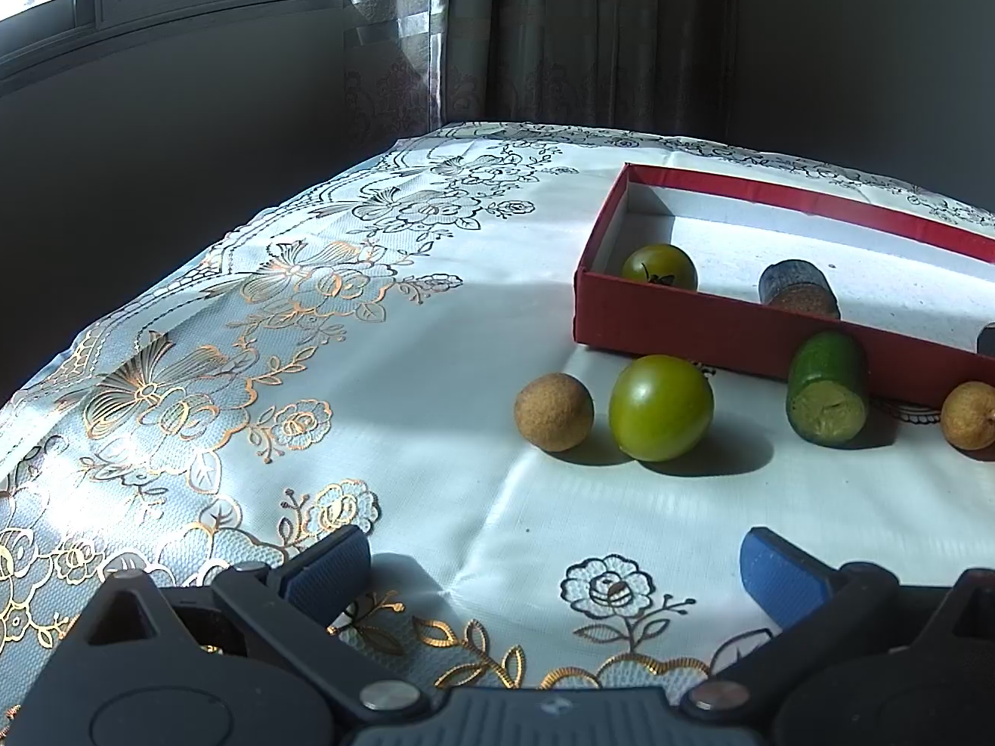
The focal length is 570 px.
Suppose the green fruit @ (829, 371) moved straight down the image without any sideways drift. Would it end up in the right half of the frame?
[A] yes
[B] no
[A]
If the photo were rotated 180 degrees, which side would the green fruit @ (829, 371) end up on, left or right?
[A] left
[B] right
[A]
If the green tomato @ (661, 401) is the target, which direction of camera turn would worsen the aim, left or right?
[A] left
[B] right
[A]
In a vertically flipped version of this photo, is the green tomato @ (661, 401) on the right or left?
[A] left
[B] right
[B]
